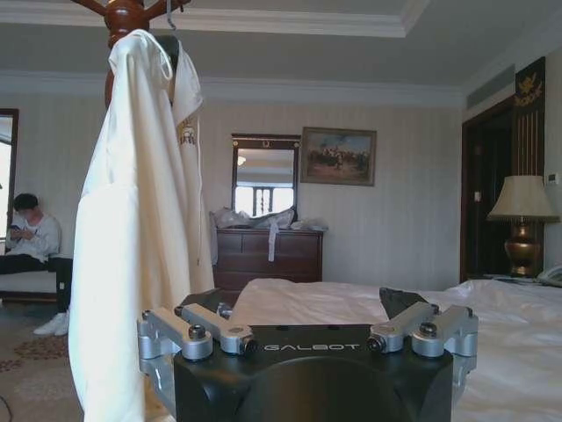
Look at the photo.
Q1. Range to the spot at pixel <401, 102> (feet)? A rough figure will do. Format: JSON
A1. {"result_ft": 13}

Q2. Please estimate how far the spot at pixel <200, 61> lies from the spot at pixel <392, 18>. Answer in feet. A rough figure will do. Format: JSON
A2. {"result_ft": 6}

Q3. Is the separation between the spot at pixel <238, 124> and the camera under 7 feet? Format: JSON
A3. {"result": false}

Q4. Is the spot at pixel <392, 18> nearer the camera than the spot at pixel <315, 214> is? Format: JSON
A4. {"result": true}

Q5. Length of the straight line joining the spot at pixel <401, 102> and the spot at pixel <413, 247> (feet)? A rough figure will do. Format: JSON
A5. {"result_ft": 5}

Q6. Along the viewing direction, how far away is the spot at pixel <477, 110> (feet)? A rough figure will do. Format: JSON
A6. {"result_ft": 12}

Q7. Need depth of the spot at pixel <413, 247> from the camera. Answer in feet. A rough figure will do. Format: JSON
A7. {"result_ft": 12}

